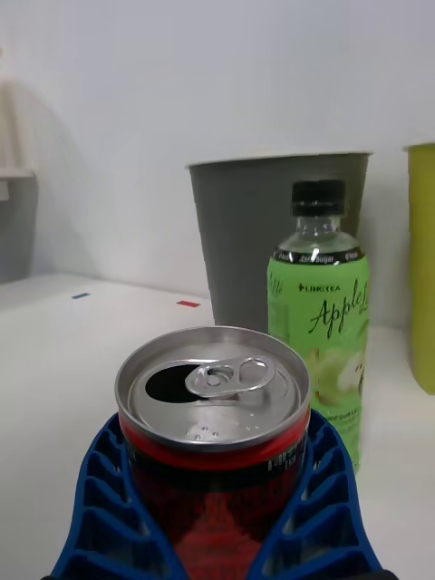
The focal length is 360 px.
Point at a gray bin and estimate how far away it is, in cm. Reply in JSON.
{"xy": [241, 236], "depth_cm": 35.1}
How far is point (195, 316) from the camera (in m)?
0.581
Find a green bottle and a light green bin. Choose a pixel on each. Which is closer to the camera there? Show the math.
Green bottle: at (318, 334), depth ≈ 20.8 cm
Light green bin: at (420, 272), depth ≈ 32.2 cm
Comparison: 20.8 < 32.2
Closer: green bottle
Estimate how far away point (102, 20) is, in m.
0.628
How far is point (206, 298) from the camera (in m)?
0.665
